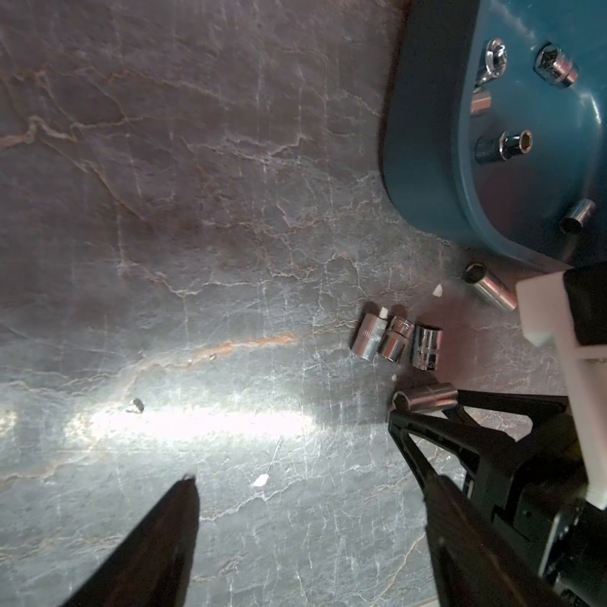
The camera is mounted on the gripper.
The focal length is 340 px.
the chrome socket @ x=428, y=395 lateral offset from jaws:
right 78 millimeters
